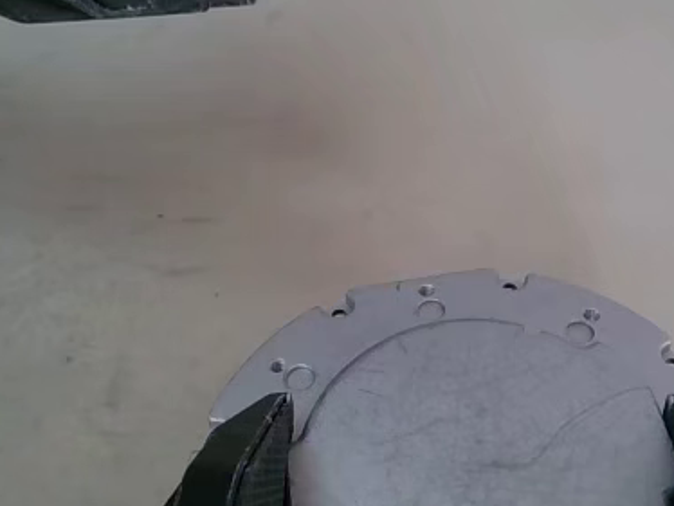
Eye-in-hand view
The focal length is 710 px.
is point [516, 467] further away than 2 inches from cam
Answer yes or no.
yes
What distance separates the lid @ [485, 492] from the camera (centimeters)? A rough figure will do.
~9 centimeters
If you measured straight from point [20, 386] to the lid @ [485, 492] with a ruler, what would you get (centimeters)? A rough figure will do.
~11 centimeters
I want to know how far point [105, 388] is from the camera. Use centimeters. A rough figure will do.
~15 centimeters
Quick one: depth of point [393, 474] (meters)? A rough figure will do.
~0.09 meters
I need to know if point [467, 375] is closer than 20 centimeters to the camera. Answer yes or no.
yes
